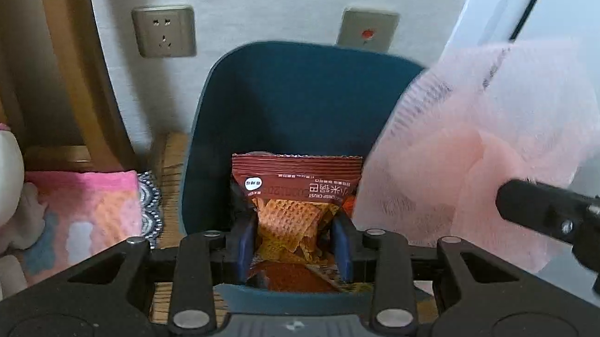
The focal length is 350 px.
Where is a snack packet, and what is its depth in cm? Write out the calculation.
Pixel: (296, 194)
Edge pixels: (293, 263), (297, 155)
Size in pixels = √((297 - 293)² + (263 - 155)²) = 108 px
Physical size ≈ 4.2 cm
Depth = focal length × physical size / size in pixels = 350 × 4.2 / 108 = 13.6 cm
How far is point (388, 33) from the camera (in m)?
0.448
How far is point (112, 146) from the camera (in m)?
0.396
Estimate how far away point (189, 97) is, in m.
0.501
